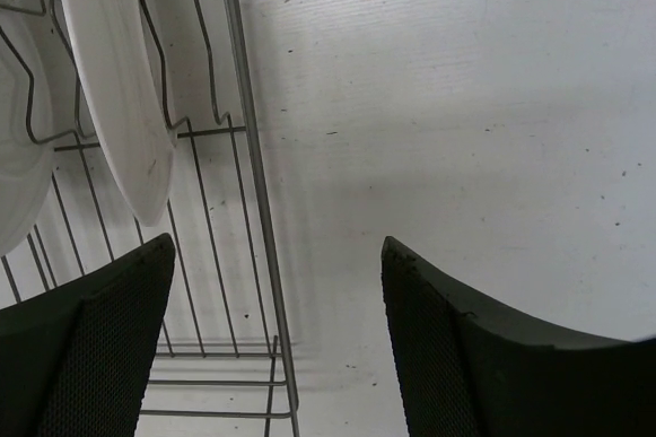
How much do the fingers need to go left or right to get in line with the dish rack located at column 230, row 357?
5.3 cm to the left, approximately.
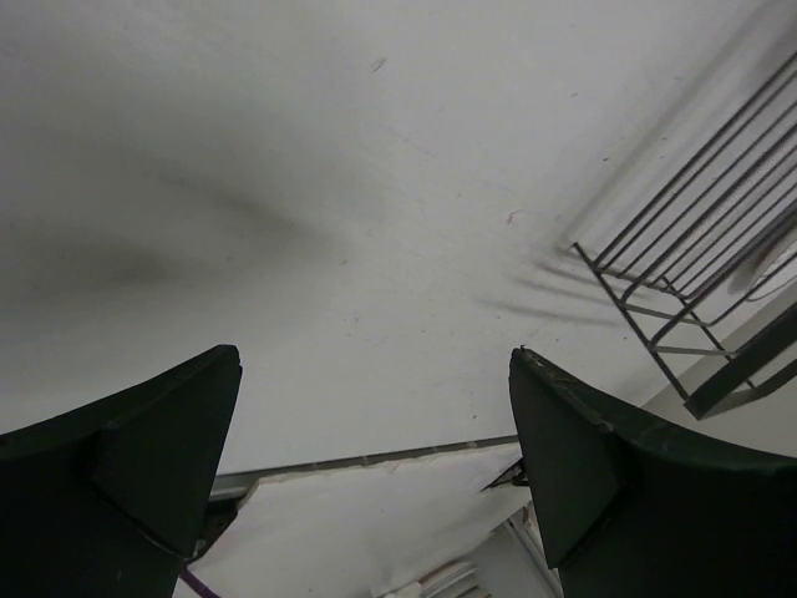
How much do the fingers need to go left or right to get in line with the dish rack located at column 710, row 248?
27.5 cm to the right, approximately.
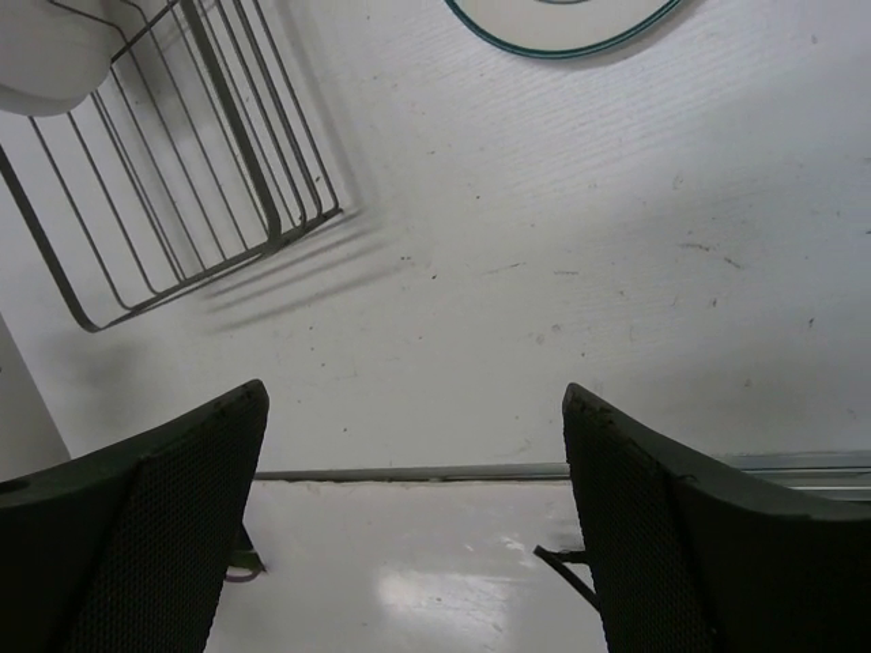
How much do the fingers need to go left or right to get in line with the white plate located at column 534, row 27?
6.3 cm to the right, approximately.
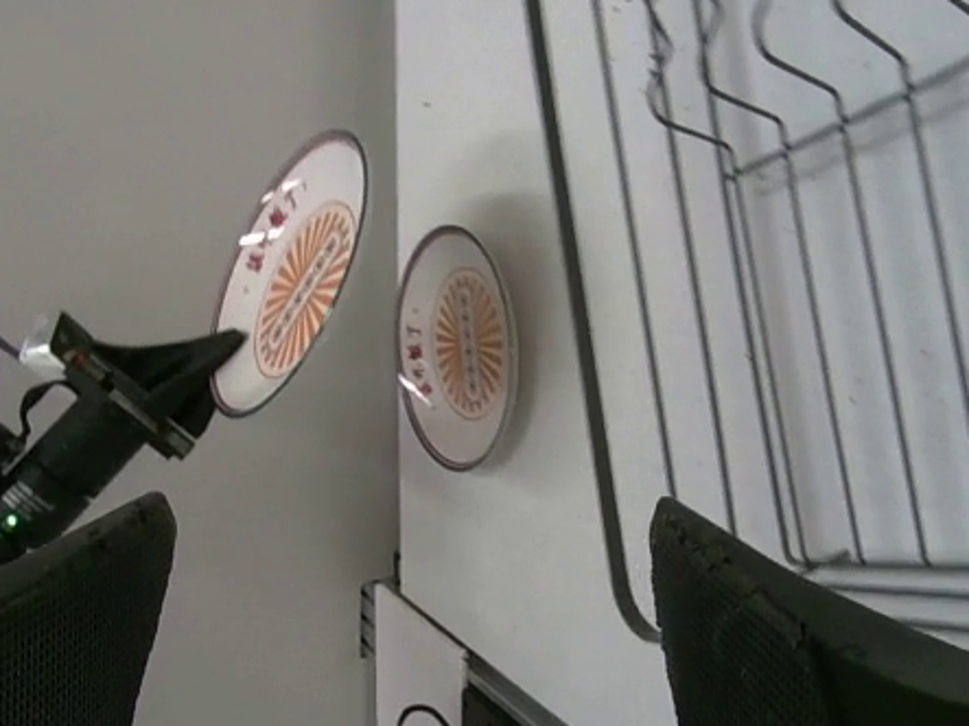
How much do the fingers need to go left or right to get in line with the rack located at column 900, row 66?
19.8 cm to the right, approximately.
